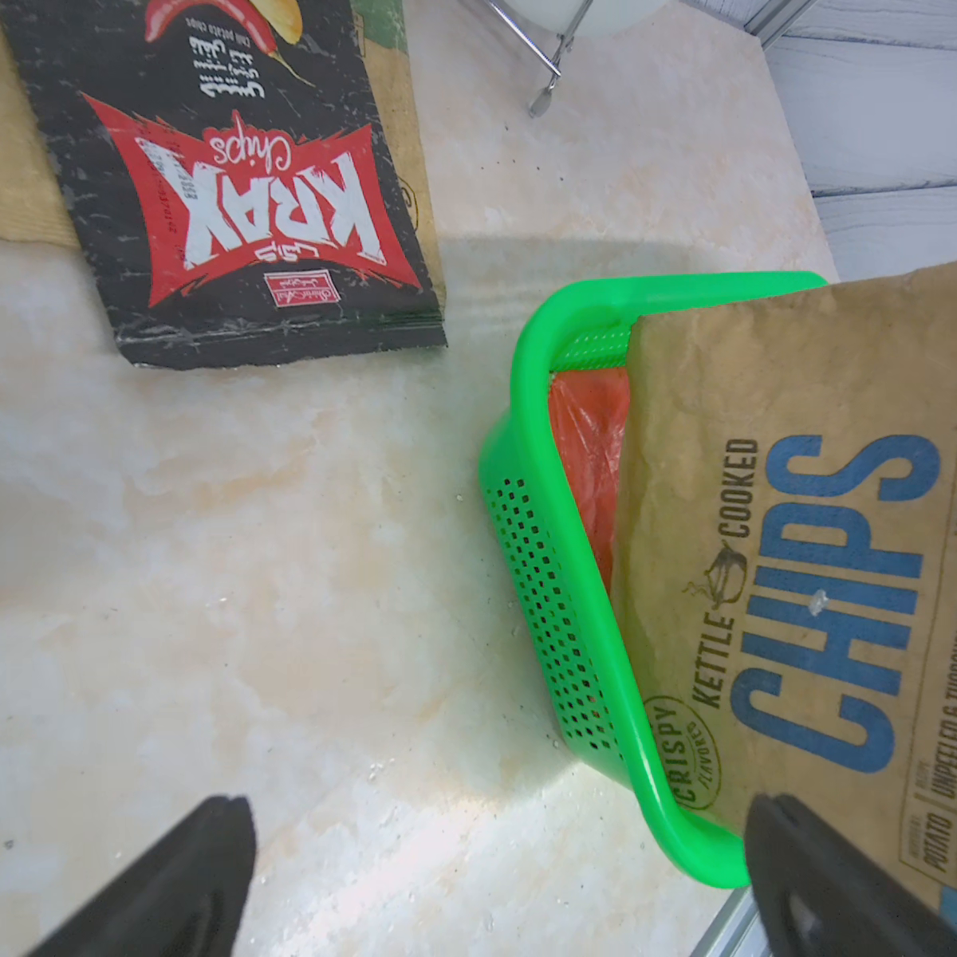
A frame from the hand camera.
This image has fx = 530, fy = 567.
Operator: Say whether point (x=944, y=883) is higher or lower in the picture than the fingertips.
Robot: Lower
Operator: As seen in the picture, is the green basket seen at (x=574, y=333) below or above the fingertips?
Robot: Above
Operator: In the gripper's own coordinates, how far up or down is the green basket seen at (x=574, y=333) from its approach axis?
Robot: Up by 43 mm
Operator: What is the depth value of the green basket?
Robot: 246 mm
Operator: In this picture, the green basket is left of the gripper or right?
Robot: Right
